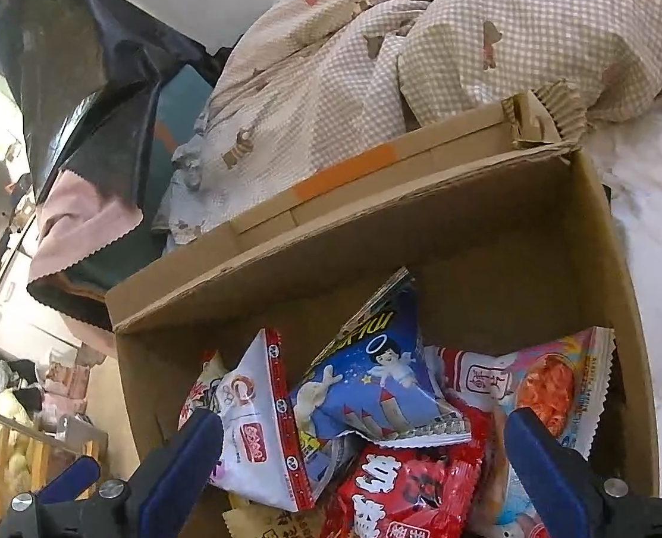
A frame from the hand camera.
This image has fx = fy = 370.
[request] How far away from the viewer does pixel column 640, row 106 sit? (in cm) A rough figure will do. Tell me briefly.
[reply] Its depth is about 21 cm.
[request] what depth is the blue foil snack bag @ column 378, row 385 at
(in cm) A rough figure will do. Tell me briefly.
[reply] Approximately 16 cm.
[request] Pixel column 320, row 3 or pixel column 515, row 216, farther from camera? Tell me briefly.
[reply] pixel column 320, row 3
[request] I need to know: is pixel column 85, row 255 over 20 cm from the camera? Reply YES or NO.
[reply] YES
[request] Work out how far pixel column 548, row 207 is from the camera's viewpoint. (in cm) A rough figure will do. Tell me briefly.
[reply] Depth: 15 cm.
